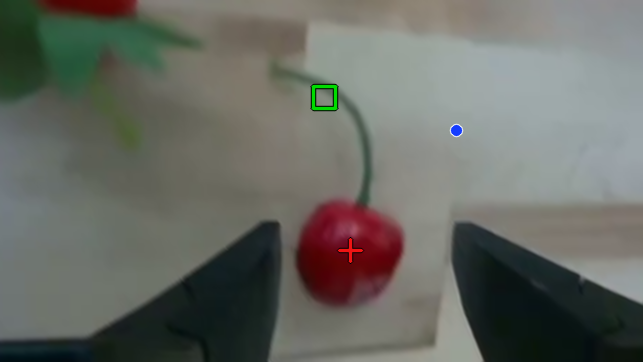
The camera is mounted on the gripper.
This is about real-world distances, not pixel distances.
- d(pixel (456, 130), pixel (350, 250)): 5.0 cm.
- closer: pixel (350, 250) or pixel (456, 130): Pixel (350, 250).
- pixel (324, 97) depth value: 11.9 cm.
